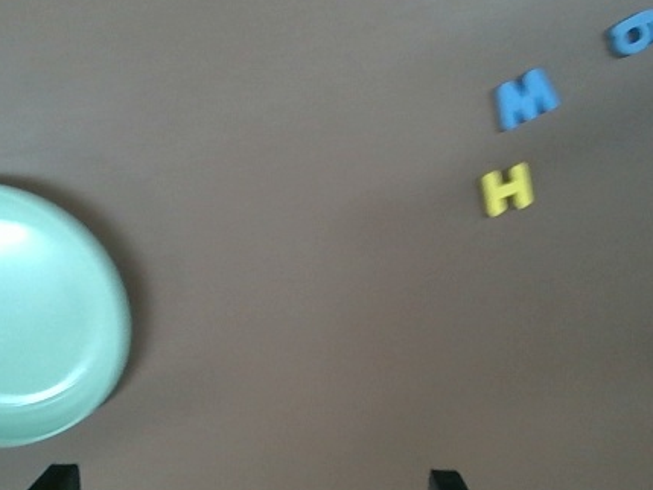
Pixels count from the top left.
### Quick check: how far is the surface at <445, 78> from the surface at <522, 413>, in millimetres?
Approximately 273 millimetres

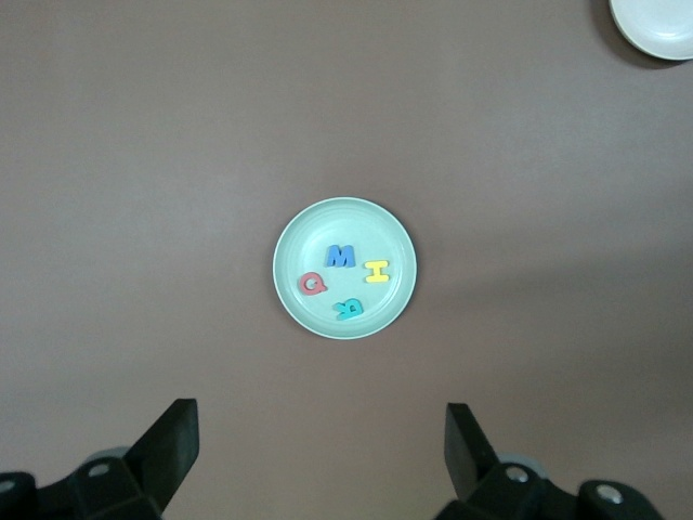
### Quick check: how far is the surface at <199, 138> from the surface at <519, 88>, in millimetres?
Approximately 454 millimetres

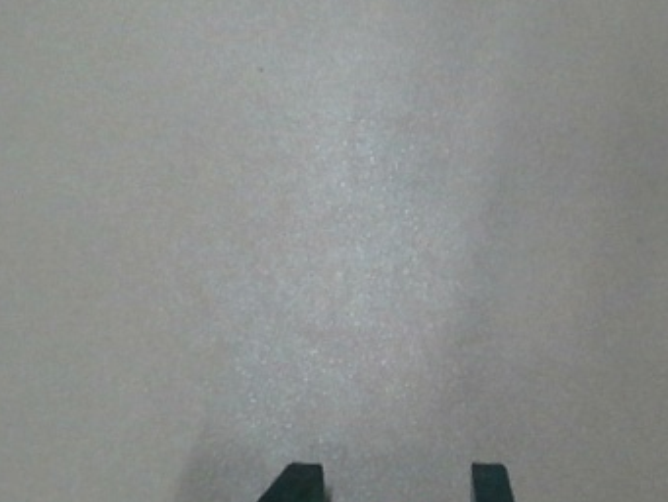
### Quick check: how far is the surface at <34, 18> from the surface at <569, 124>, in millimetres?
Approximately 148 millimetres

